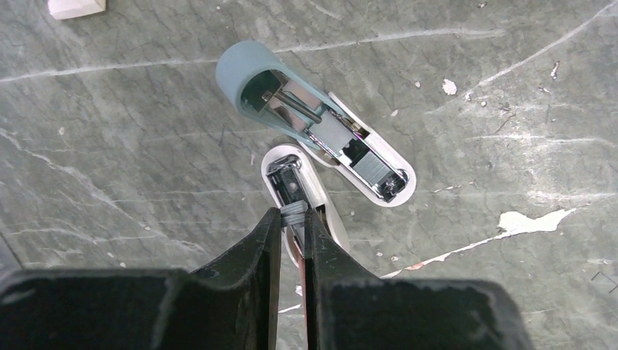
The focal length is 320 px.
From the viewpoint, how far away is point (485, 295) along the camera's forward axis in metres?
0.033

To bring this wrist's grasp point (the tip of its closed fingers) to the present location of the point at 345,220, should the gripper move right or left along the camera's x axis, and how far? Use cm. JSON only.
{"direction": "right", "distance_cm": 2.7}

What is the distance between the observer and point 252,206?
186 millimetres

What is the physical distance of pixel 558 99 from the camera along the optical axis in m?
0.148

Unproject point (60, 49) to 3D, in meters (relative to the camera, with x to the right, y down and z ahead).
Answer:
(-0.144, -0.074, 0.180)

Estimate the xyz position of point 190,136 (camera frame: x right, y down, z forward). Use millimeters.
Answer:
(-68, -23, 181)

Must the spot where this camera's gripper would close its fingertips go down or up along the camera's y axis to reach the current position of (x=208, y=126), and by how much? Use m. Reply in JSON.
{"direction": "up", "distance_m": 0.046}

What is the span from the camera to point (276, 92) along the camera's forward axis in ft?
0.350

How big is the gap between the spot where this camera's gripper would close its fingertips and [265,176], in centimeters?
3.2

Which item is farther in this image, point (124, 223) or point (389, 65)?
point (124, 223)

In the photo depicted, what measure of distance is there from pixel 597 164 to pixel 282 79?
160 mm

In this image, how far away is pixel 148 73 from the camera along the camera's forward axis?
0.176 metres

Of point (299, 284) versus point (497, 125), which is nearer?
point (497, 125)

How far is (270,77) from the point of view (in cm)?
10.2

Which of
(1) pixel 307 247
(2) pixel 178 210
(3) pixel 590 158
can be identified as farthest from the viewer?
(2) pixel 178 210

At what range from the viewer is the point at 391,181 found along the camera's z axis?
0.153 metres

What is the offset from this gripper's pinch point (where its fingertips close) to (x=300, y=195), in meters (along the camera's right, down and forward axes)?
(0.002, -0.008, 0.009)

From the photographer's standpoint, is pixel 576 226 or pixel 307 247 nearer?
pixel 307 247

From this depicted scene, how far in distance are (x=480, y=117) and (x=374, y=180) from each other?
0.062 meters

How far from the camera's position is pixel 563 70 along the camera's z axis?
145mm

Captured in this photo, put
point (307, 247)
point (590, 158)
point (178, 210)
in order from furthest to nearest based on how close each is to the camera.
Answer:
point (178, 210), point (590, 158), point (307, 247)

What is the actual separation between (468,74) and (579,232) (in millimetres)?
101

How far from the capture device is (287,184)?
0.527ft

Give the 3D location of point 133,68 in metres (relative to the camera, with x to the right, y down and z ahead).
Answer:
(-0.099, -0.061, 0.176)

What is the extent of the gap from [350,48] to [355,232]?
0.099m

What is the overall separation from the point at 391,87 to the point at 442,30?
0.112 feet

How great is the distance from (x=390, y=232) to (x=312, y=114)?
0.275 ft
